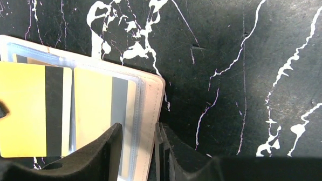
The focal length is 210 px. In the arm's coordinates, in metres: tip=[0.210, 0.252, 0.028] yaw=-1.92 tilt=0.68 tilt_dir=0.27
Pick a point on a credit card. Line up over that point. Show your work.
Credit card: pixel (25, 109)
Going straight down, the gripper lands at: (142, 122)
Offset right in the picture ≈ -0.088 m
Offset up in the picture ≈ 0.006 m
Picture right, in the arm's axes = (cos(yaw), sin(yaw)) = (cos(-1.92), sin(-1.92)) = (-0.342, -0.940)
Picture up, in the arm's axes = (-sin(yaw), cos(yaw)) = (0.940, -0.342)
Move = offset right * picture right + offset up * picture up = -0.088 * (-0.342, -0.940) + 0.006 * (0.940, -0.342) = (0.036, 0.081) m
New position = tip + move = (0.210, 0.252) + (0.036, 0.081) = (0.246, 0.333) m
Length of the move = sqrt(0.036^2 + 0.081^2) = 0.089 m
Lined up before moving (within 0.02 m)? 0.089 >= 0.02, so no
